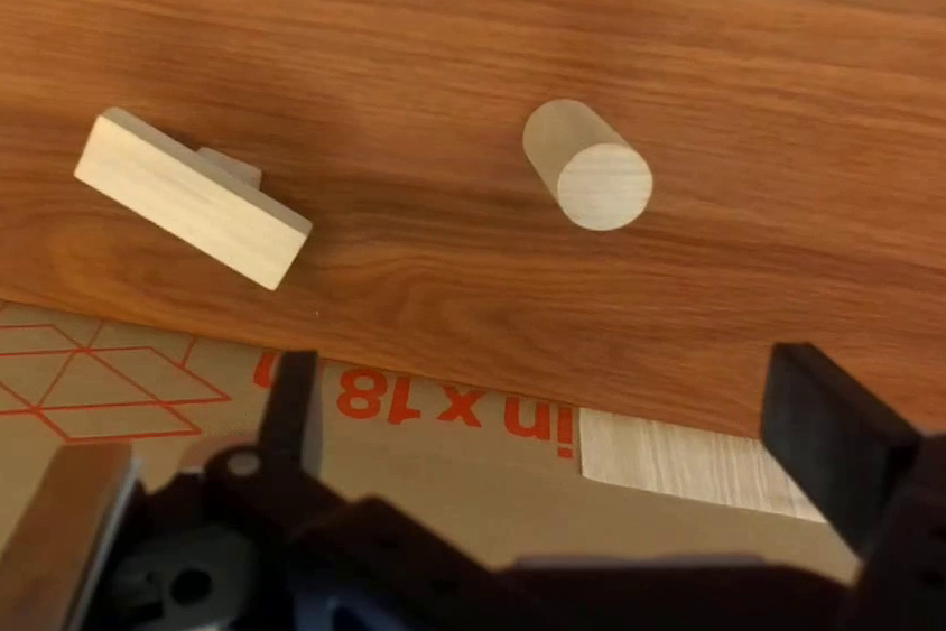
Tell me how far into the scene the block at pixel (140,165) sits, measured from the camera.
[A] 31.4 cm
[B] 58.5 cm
A
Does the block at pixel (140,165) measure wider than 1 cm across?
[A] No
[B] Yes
B
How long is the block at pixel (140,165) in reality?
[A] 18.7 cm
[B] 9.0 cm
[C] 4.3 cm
B
